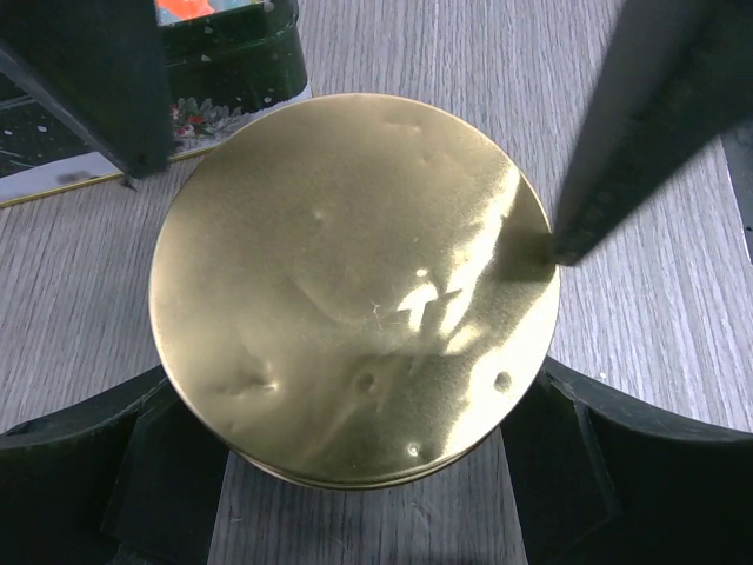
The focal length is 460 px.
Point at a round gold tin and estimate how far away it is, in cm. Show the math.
Position in the image: (353, 288)
Edges: (212, 430), (496, 146)
Apparent size = sqrt((496 - 212)^2 + (430 - 146)^2) = 402 px
True size ≈ 8.1 cm
Distance from the camera = focal length * true size / apparent size = 460 * 8.1 / 402 = 9.3 cm
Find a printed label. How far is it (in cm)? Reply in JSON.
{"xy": [235, 60], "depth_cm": 15.3}
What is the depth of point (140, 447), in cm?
8.1
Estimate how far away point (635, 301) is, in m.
0.160
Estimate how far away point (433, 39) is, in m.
0.205
